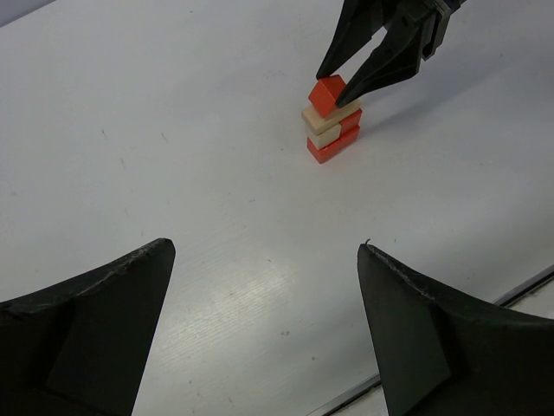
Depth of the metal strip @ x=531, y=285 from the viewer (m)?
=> about 0.372 m
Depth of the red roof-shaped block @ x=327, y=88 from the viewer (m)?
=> about 0.335 m
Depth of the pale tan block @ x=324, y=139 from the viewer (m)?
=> about 0.381 m
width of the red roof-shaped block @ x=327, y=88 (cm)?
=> about 3.7 cm
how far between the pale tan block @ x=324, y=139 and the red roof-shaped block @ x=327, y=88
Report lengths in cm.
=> about 6.1 cm
